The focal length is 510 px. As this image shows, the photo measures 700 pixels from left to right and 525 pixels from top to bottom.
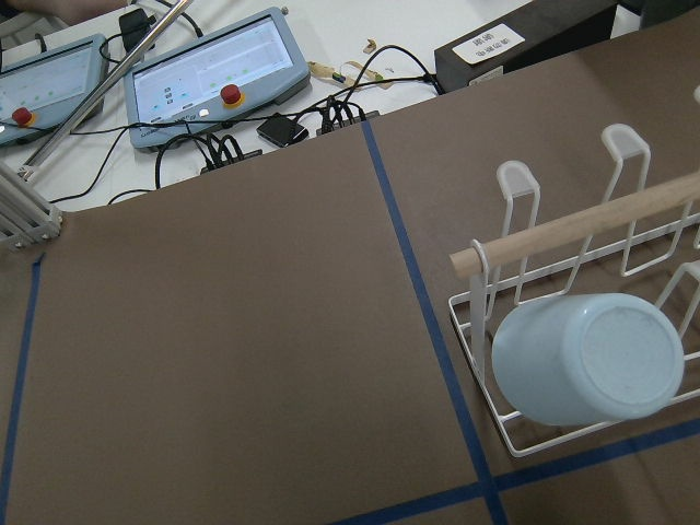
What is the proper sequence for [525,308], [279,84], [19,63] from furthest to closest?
1. [19,63]
2. [279,84]
3. [525,308]

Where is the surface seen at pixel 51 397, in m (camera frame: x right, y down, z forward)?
(-0.282, 0.129, 0.476)

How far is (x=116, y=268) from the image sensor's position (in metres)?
0.544

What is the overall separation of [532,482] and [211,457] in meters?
0.248

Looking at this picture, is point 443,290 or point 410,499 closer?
point 410,499

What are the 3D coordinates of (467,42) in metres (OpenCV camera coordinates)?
(0.154, -0.289, 0.669)

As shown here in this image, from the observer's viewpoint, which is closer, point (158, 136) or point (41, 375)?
point (41, 375)

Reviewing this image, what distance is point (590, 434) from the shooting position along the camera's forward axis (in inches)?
14.20

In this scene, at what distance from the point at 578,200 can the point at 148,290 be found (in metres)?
0.428

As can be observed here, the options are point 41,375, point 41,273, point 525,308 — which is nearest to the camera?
point 525,308

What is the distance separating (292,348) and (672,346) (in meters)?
0.298

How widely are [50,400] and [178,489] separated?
16.9 centimetres

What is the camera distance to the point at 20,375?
49.7cm

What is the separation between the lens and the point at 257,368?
44.6 cm

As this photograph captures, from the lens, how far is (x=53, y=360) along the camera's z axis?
19.61 inches

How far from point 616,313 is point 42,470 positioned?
47.0 cm

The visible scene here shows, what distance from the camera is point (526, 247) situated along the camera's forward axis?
251 millimetres

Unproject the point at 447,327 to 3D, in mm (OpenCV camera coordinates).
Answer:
(81, 56, 426)

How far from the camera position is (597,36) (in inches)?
26.43

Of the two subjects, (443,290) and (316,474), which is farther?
(443,290)

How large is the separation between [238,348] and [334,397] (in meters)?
0.104

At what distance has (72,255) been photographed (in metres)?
0.569

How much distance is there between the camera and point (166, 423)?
43.7 centimetres
